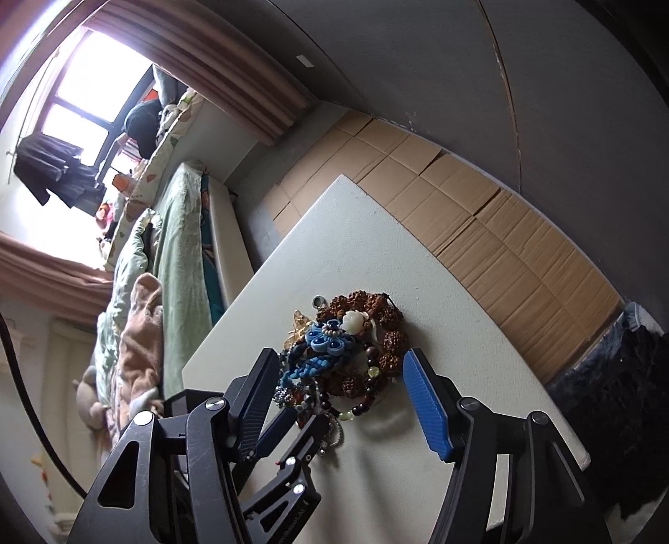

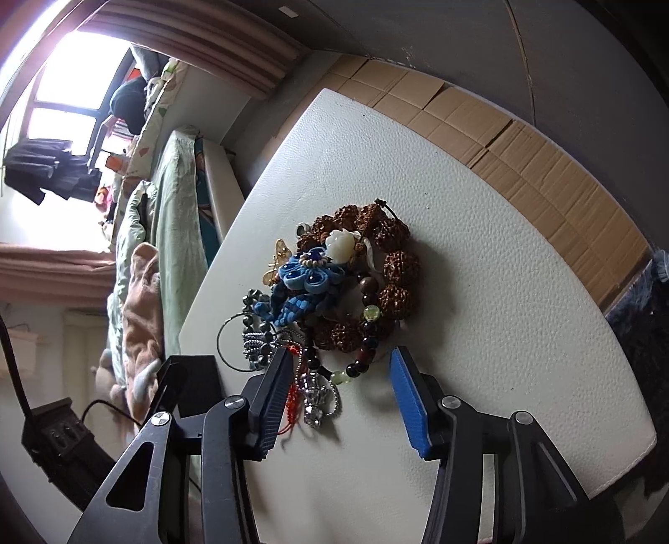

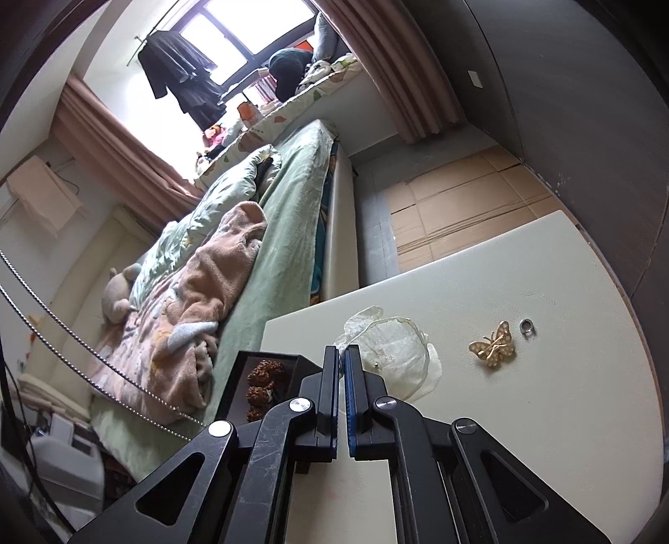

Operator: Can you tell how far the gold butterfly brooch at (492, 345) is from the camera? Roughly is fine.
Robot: I'd estimate 18 cm.
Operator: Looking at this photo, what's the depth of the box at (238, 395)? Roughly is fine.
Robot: It's about 27 cm away.
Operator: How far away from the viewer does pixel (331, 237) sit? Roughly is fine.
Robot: Its depth is about 77 cm.
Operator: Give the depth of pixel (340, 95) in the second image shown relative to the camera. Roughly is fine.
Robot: Pixel (340, 95) in the second image shown sits about 18 cm away.
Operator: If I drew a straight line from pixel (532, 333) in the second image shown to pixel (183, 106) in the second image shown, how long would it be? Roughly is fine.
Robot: The distance is about 175 cm.
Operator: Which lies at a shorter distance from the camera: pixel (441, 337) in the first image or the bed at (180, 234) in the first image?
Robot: Should be pixel (441, 337) in the first image.
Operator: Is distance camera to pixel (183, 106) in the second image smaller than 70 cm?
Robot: no
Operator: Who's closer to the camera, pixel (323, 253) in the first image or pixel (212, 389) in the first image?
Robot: The nearer one is pixel (323, 253) in the first image.
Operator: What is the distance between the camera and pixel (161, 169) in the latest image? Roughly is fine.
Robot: Its depth is about 149 cm.
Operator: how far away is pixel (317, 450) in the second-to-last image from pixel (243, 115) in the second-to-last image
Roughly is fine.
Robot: Roughly 175 cm.
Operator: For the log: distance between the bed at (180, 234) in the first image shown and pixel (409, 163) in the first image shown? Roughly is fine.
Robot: About 81 cm apart.
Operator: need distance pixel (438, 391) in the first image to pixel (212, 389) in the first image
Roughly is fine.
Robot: Straight line: 35 cm.
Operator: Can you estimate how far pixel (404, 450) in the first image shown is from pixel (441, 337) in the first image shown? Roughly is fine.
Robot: Just about 9 cm.
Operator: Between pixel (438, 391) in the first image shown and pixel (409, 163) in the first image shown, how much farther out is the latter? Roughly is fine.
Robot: Roughly 70 cm.
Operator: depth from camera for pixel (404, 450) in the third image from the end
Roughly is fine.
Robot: Its depth is about 16 cm.
